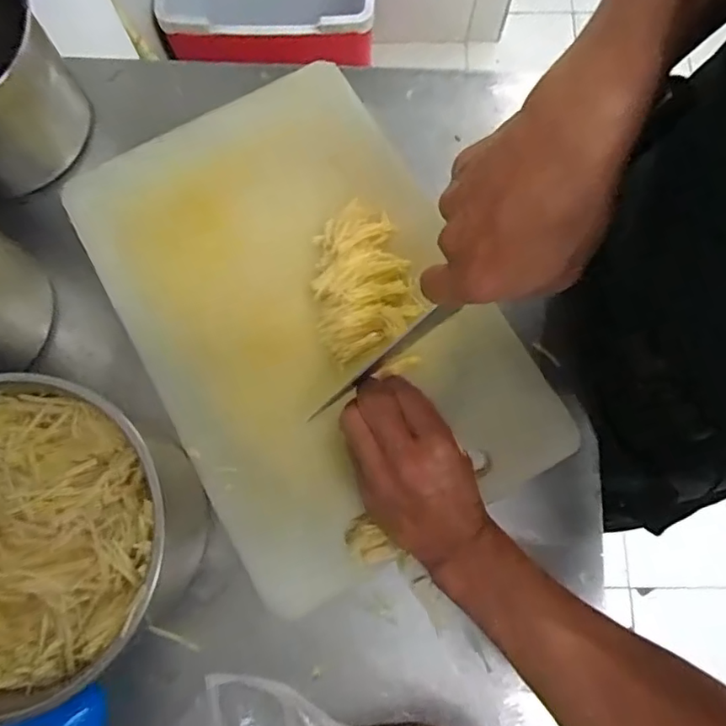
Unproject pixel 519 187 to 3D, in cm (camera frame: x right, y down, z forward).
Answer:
(7.4, -8.3, 26.2)

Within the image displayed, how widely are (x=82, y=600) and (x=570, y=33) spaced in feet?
5.97

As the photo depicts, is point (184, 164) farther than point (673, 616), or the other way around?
point (673, 616)

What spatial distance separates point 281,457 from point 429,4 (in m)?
1.44

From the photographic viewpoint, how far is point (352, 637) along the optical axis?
14.99 inches

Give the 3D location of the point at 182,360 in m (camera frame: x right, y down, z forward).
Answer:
(-0.139, -0.002, 0.422)

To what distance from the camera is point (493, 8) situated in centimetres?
144.7

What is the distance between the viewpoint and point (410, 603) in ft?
1.29

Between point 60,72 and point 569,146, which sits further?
point 60,72

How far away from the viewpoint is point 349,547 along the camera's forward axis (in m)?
0.39

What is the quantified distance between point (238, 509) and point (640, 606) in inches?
44.09

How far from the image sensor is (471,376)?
418 millimetres

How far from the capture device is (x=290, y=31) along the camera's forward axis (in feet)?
3.78

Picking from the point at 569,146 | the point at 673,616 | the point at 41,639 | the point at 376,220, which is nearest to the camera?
the point at 569,146

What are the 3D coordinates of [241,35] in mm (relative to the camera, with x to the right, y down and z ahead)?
(-252, -677, 1144)

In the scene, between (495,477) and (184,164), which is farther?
(184,164)

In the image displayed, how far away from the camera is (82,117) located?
46.2 centimetres

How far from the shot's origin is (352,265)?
41.3 centimetres

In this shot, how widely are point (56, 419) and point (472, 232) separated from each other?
0.27 metres

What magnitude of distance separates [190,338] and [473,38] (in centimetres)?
145.9

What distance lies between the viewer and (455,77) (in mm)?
489

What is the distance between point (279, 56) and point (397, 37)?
0.48 meters

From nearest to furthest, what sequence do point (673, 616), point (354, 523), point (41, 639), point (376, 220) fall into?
point (41, 639) < point (354, 523) < point (376, 220) < point (673, 616)
